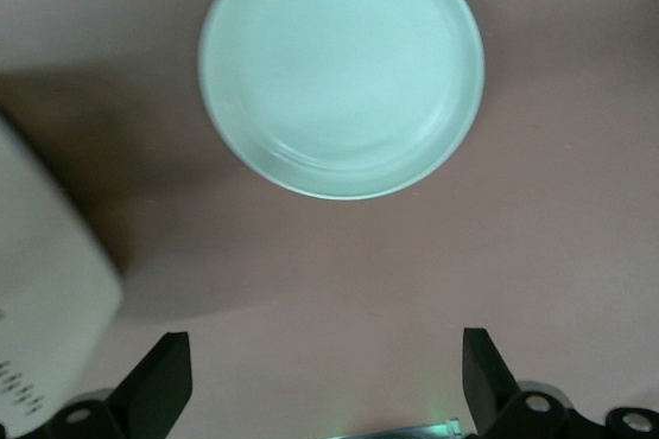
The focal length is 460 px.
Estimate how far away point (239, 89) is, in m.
0.343
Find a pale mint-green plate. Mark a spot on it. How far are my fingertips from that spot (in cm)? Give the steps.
Where the fingertips would meet: pixel (330, 340), depth ≈ 16.4 cm
Pale mint-green plate: pixel (343, 59), depth ≈ 33.9 cm
Forward = object depth − fingertip depth = 33.9 − 16.4 = 17.5 cm
Right of the fingertips ≈ -0.1 cm
Down from the fingertips ≈ -14.1 cm
Distance = √(forward² + right² + down²) = √(17.5² + (-0.1)² + (-14.1)²) = 22.5 cm
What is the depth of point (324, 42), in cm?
33.1
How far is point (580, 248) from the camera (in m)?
0.448
